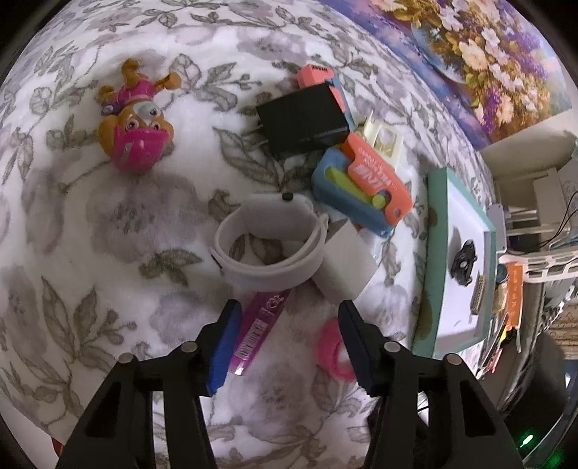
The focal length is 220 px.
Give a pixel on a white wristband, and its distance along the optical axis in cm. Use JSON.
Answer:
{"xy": [267, 238], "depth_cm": 13.3}

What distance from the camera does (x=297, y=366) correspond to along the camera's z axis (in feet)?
0.474

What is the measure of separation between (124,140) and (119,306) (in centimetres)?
9.1

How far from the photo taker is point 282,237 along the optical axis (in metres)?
0.129

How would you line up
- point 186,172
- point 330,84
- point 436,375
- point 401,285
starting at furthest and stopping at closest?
point 401,285 → point 330,84 → point 186,172 → point 436,375

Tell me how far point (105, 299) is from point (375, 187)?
0.185m

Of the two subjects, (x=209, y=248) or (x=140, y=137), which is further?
(x=209, y=248)

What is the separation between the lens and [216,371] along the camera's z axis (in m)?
0.070

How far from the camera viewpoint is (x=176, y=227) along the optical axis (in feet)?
0.384

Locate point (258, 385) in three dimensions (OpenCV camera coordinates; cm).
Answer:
(-2.0, 9.5, 13.1)

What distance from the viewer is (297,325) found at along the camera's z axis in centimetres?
14.6

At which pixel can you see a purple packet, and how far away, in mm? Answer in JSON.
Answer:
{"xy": [260, 321], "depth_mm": 124}

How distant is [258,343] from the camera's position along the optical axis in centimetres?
12.1

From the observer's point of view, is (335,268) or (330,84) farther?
(330,84)

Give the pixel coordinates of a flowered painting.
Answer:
[481, 58]

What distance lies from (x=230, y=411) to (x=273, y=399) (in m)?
0.033

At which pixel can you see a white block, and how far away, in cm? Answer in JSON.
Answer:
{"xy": [345, 267], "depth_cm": 12.8}

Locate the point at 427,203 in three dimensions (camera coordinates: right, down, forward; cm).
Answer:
(16.9, -5.5, 22.7)

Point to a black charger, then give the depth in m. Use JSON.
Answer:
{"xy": [307, 123], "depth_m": 0.119}

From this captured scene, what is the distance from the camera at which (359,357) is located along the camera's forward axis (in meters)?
0.083

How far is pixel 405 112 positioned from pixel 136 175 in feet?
1.033

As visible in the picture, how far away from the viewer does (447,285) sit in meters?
0.239
